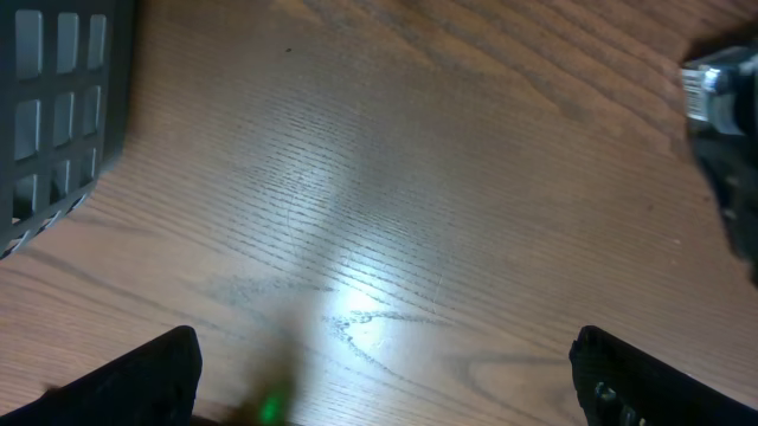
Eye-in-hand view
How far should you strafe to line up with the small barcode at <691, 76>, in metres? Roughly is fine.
0.19 metres right.

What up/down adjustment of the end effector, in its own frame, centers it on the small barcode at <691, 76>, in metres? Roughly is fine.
0.04 metres up.

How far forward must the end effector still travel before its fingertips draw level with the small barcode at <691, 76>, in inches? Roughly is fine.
7 inches.

